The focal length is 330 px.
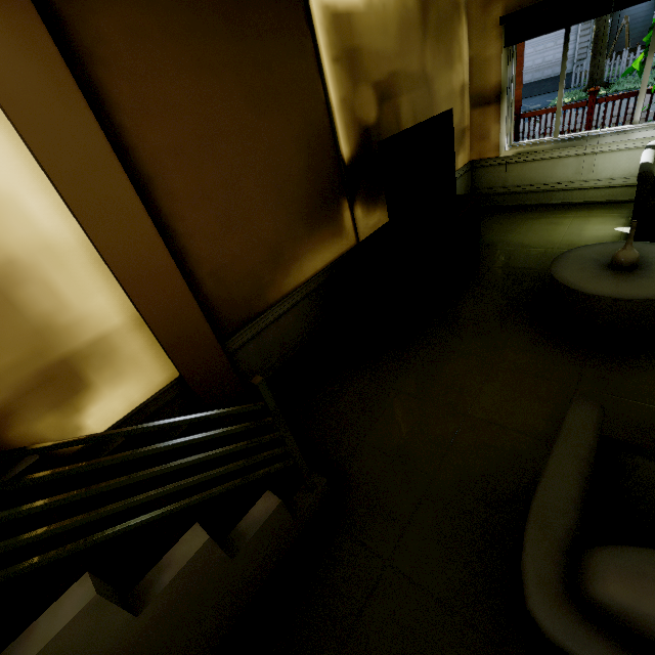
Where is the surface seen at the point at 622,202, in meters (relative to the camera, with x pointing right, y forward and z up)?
(3.60, 3.99, 1.53)

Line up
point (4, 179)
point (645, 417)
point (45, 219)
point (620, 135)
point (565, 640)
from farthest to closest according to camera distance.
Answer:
1. point (620, 135)
2. point (645, 417)
3. point (45, 219)
4. point (4, 179)
5. point (565, 640)

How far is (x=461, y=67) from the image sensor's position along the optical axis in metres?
4.06

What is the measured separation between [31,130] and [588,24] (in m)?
25.9

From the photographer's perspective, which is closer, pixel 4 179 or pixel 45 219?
pixel 4 179

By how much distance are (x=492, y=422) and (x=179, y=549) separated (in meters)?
1.79

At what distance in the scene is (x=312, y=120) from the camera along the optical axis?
2484 millimetres

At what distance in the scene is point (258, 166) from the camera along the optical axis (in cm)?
221

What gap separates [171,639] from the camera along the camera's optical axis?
1188 mm

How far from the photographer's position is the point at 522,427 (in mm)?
1955

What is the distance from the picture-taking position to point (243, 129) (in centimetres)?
208

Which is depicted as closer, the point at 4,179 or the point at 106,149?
the point at 4,179

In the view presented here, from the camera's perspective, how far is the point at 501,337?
2.62 meters

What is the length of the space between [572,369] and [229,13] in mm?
3058

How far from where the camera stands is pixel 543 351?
2391 millimetres

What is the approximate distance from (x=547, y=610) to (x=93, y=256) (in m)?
2.13

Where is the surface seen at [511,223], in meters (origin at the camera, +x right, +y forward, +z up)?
(2.43, 4.33, 1.37)

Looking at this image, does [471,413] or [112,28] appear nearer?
[112,28]

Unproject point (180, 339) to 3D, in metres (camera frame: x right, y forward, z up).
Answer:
(-0.89, 1.99, -0.07)

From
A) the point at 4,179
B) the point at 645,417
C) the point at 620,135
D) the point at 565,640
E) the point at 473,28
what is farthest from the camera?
the point at 473,28

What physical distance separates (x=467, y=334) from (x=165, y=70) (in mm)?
2674

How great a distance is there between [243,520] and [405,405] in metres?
1.29

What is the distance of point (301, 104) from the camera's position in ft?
7.81
